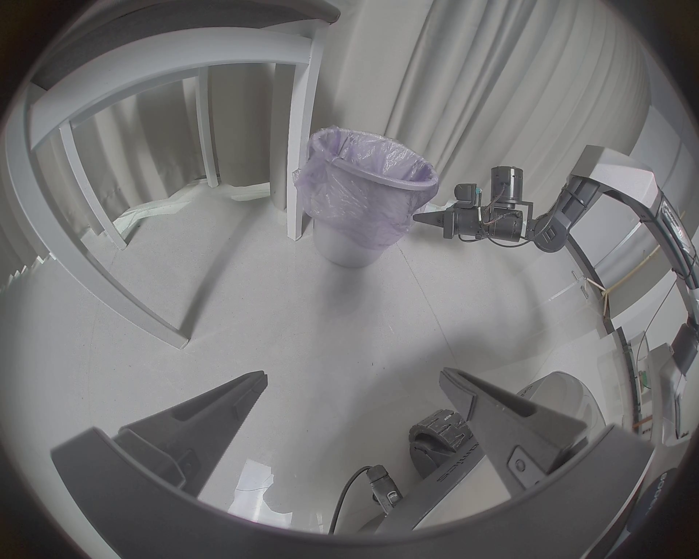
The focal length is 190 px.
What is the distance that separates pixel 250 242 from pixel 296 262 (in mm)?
127

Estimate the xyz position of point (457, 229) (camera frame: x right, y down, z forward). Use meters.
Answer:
(0.200, -0.093, 0.312)

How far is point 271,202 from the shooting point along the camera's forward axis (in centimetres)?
50.9

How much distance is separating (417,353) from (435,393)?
90 millimetres

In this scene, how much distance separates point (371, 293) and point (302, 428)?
29.1 cm

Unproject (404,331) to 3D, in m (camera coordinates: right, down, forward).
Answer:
(0.117, 0.108, 0.379)

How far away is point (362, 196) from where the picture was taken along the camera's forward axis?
252mm

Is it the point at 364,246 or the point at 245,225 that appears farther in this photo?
the point at 245,225

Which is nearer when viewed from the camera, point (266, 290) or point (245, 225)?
point (266, 290)

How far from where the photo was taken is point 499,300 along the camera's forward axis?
1.683 feet

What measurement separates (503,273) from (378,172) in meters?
0.626

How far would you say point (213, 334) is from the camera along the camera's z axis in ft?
0.932

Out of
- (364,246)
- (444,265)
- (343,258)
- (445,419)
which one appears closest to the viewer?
(445,419)

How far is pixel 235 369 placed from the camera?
0.265 m

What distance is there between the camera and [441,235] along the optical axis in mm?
619

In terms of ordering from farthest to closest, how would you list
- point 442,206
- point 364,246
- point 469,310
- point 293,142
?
point 442,206
point 469,310
point 364,246
point 293,142

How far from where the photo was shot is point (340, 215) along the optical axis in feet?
0.910

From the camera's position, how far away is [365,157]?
35.9cm

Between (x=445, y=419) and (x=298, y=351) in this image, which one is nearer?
(x=445, y=419)

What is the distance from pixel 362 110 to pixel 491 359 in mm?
681

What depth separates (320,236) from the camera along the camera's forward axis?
38.5 cm

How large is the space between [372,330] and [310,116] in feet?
1.292

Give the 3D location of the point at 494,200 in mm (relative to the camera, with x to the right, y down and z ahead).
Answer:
(247, -134, 254)
